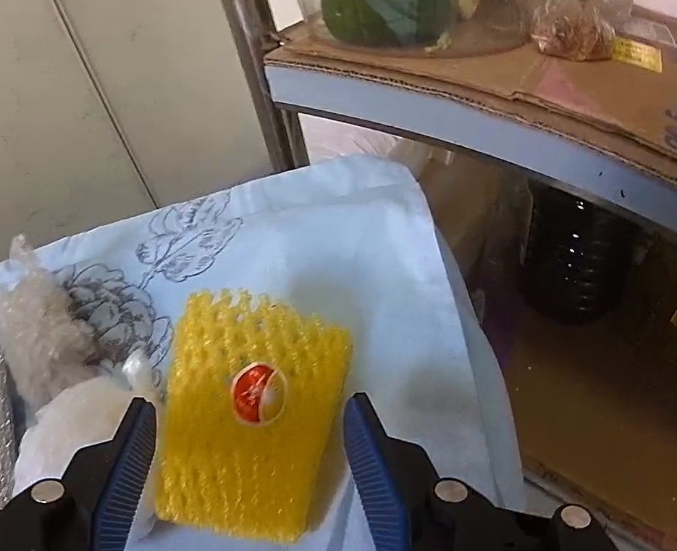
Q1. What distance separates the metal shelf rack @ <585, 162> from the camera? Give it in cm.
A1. 22 cm.

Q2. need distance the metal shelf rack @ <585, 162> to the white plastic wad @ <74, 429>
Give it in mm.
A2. 268 mm.

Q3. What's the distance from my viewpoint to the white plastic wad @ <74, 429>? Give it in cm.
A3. 11 cm.

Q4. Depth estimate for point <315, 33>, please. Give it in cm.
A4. 32 cm.

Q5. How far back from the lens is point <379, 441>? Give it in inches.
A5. 4 in.

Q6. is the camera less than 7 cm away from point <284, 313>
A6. No.

